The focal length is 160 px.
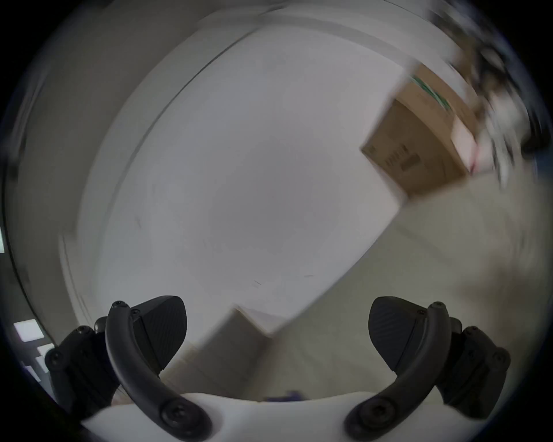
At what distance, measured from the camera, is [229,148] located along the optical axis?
122.0 cm

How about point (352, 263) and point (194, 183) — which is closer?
point (352, 263)

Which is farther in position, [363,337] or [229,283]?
[229,283]

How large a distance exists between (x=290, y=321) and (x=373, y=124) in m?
1.611

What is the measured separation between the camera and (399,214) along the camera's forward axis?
0.904 meters

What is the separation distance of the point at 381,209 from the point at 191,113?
1979 millimetres

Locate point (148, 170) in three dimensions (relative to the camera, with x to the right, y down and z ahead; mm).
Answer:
(-1446, -584, 1425)

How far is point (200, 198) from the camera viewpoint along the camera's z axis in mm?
1264

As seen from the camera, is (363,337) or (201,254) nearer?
(363,337)

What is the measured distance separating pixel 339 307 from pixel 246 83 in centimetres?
192.8

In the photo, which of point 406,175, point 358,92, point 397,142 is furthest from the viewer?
point 358,92

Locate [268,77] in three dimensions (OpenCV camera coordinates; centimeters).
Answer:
(-8.3, -136.7, 115.0)

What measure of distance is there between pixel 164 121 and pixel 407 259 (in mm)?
2492

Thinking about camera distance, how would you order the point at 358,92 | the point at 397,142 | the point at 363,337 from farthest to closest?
1. the point at 358,92
2. the point at 397,142
3. the point at 363,337

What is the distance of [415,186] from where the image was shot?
803mm

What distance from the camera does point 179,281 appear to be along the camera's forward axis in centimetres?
130.8

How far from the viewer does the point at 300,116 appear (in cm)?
110.9

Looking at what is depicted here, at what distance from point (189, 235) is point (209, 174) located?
54.9cm

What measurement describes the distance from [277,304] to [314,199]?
2.687 ft

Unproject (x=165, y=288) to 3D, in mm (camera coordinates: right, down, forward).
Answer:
(-1144, 692, 1349)

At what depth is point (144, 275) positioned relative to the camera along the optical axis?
4.630ft

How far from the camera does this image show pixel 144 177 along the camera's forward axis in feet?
4.708

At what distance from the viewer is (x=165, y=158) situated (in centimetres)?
137.1
